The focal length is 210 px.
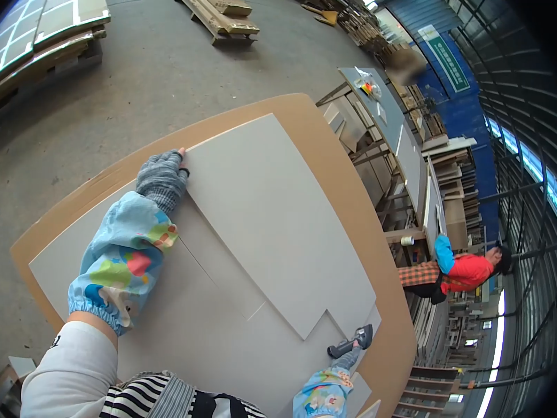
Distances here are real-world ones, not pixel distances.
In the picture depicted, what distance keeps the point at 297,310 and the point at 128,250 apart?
0.400 meters

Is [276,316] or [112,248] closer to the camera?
[112,248]

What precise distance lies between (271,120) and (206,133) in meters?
0.189

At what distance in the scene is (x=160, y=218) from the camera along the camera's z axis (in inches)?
10.91

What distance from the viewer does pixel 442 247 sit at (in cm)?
117.2

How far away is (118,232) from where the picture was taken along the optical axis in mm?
228

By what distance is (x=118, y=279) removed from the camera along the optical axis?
210 millimetres

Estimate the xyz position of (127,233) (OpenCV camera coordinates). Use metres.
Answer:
(-0.204, 0.031, 0.235)

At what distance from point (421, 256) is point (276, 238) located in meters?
2.337

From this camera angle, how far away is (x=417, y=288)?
1400 mm

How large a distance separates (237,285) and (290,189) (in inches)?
10.44

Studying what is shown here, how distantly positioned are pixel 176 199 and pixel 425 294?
1844 mm

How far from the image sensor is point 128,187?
319 mm

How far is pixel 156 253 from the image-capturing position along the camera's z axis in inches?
10.87

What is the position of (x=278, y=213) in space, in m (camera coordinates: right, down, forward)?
(-0.001, 0.011, 0.496)

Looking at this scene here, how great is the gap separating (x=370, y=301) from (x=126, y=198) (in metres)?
0.800

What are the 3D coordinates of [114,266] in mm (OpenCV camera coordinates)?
(-215, 75, 211)

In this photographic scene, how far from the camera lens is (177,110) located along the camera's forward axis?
4.158 ft

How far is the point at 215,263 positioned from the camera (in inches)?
15.88
